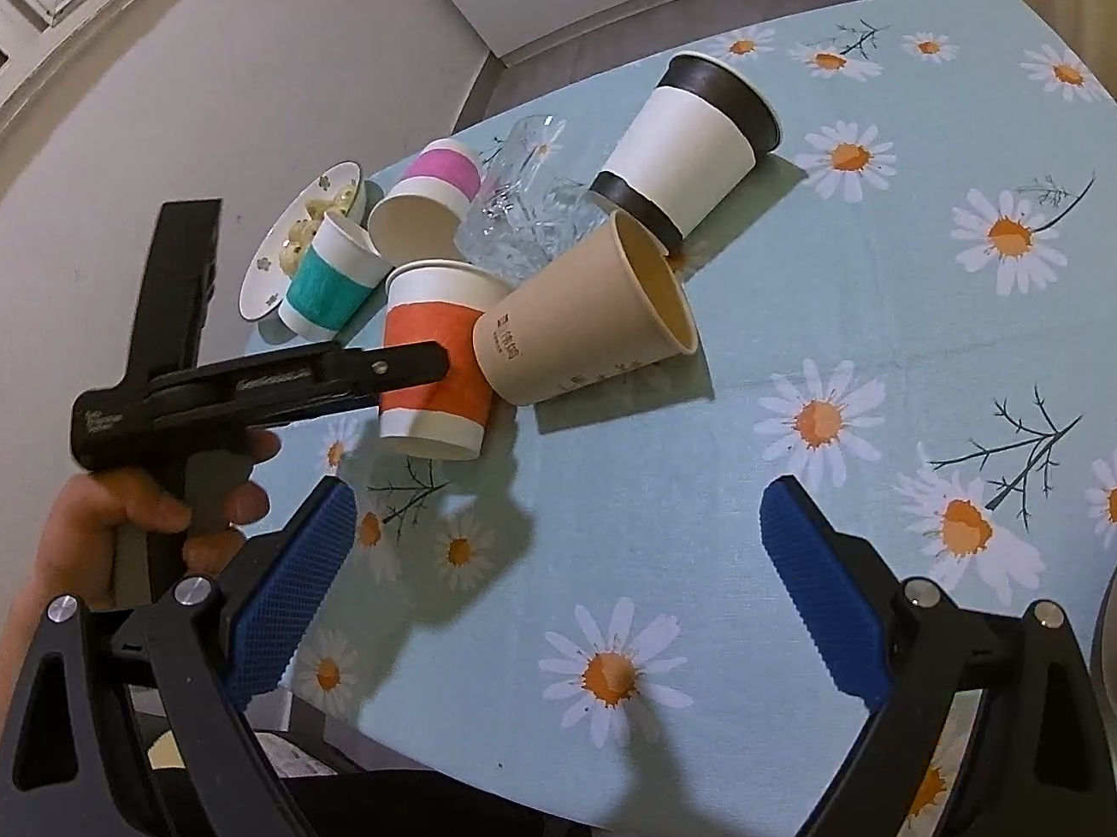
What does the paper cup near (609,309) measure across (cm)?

Around 5.4 centimetres.

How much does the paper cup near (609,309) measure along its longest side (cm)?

Around 10.0 centimetres.

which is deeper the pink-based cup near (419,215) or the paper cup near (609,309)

The pink-based cup.

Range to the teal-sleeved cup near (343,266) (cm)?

Around 36.9 centimetres.

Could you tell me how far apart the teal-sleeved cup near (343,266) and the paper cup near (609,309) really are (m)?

Around 0.248 metres.

